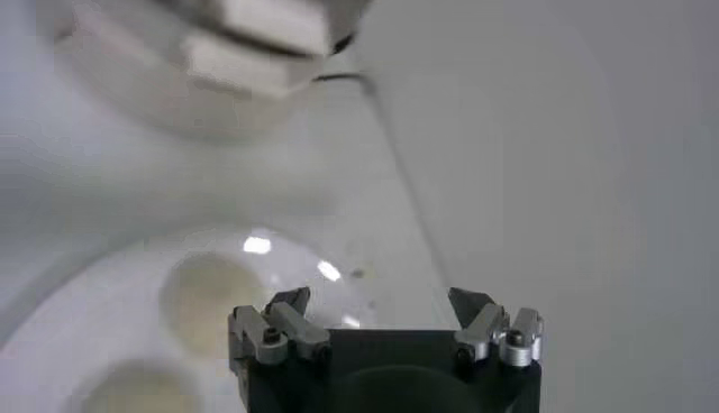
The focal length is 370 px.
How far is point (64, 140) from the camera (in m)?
0.308
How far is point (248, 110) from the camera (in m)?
0.426
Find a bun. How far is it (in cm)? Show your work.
Position in the image: (208, 294)
Opposite edges: (179, 340), (235, 259)
Size in the image = √((235 - 179)² + (340 - 259)²) = 98 px
Actual size ≈ 7.8 cm
Depth = focal length × actual size / size in the image = 370 × 7.8 / 98 = 29.4 cm
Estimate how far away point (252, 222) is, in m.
0.360
